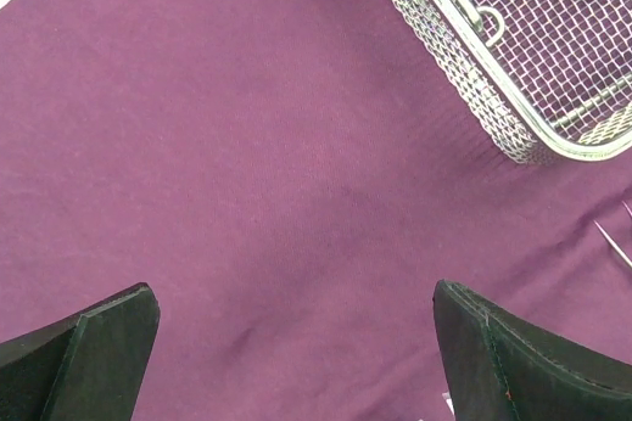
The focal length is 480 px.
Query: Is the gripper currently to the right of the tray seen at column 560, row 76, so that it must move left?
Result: no
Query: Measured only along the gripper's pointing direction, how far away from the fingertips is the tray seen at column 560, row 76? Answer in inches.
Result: 5.7in
